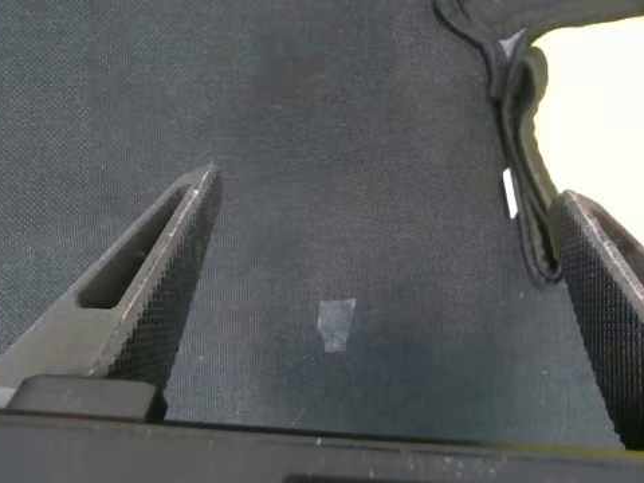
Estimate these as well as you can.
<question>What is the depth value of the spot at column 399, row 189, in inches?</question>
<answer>It's 8.7 inches away.</answer>
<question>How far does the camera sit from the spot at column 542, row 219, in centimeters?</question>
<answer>It's roughly 22.9 centimeters from the lens.</answer>
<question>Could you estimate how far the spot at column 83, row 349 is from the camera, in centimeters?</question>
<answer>7.4 centimeters.</answer>
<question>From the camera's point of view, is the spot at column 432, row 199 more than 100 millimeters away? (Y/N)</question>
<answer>Y.</answer>
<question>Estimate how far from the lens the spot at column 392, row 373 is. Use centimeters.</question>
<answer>The spot at column 392, row 373 sits about 21.7 centimeters away.</answer>
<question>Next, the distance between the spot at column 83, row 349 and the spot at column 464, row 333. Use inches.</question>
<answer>They're about 7.5 inches apart.</answer>
